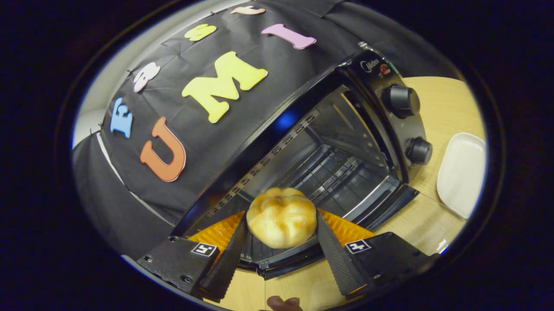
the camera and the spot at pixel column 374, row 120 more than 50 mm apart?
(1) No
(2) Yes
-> 2
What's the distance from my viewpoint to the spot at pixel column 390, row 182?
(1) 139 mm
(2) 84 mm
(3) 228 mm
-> 1
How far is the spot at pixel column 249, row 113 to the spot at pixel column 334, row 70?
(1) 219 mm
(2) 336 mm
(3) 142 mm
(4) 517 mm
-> 4
